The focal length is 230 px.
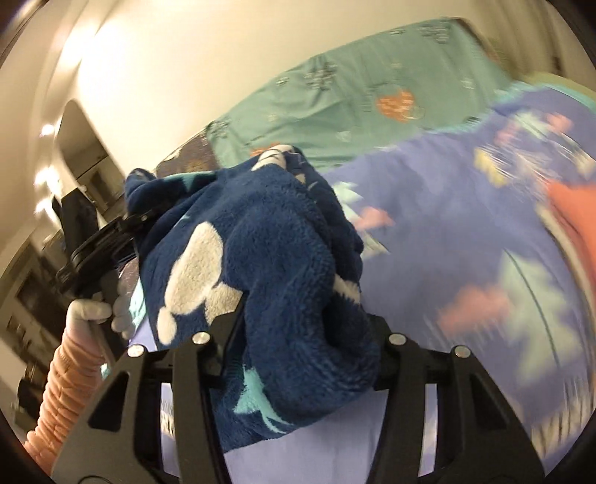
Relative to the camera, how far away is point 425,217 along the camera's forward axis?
42.5 centimetres

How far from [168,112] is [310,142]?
0.966 metres

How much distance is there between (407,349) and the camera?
0.220ft

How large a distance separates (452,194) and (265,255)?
0.491m

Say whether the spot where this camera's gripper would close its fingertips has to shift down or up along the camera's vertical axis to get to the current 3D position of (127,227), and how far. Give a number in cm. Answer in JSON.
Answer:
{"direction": "up", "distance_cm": 4.5}

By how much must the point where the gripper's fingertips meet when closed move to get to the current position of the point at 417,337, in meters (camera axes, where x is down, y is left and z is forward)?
(0.071, -0.124, 0.072)

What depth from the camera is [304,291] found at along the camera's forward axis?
8.0cm

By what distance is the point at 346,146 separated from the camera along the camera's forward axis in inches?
33.59

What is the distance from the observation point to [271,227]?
0.324 feet

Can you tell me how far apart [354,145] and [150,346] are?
3.228 ft

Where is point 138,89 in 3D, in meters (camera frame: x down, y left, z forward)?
(-0.996, 1.090, 1.026)

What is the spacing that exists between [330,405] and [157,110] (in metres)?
1.654

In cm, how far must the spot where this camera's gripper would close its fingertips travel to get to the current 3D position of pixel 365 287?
19.0

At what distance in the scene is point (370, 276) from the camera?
1.004 feet

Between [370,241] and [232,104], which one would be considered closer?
[370,241]

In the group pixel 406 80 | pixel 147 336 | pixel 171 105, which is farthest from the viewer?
pixel 171 105

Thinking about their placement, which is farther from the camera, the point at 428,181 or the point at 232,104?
the point at 232,104

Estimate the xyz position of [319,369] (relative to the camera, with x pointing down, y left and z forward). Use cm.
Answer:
(4.4, -0.7, 6.6)

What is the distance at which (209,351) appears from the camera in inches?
2.77

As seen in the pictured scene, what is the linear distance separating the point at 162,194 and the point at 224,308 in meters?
0.164

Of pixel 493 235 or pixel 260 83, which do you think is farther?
pixel 260 83

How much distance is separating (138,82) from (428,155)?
170.4 cm

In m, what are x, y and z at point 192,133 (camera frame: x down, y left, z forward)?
(-0.610, 0.630, 1.158)

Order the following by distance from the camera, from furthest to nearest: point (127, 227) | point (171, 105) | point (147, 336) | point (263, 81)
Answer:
point (171, 105) > point (263, 81) > point (147, 336) > point (127, 227)

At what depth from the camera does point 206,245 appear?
0.122m

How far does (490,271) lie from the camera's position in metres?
0.199

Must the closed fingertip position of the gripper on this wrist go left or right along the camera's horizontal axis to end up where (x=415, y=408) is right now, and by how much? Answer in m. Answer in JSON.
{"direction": "right", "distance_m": 0.029}
